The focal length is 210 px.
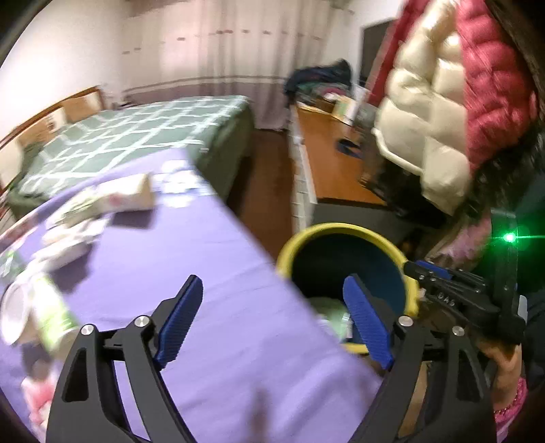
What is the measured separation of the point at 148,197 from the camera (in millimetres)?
290

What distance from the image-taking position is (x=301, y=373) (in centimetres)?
15.3

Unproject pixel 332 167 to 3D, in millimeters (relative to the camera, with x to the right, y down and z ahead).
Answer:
(258, -237, 822)

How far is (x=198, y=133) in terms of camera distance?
0.97 m

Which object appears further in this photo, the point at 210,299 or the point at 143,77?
the point at 143,77

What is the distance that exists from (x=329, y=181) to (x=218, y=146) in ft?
2.11

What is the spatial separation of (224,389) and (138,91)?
3638 mm

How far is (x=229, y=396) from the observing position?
135 millimetres

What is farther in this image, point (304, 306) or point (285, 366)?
point (304, 306)

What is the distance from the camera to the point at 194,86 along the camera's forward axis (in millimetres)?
2346

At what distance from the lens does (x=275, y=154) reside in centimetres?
225.4

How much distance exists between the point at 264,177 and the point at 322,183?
4.020 feet

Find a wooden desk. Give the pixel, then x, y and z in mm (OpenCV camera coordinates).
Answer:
[334,163], at (275, -261, 851)

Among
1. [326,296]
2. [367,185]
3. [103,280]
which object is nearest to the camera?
[103,280]

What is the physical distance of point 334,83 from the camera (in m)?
1.70

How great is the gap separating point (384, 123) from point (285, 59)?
254.2 centimetres

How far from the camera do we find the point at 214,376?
14.8 cm

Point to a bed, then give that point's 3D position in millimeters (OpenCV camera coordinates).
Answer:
[136, 136], at (-857, -563, 1052)

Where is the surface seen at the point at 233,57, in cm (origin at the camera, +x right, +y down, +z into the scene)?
(-48.9, -221.3, 209.4)
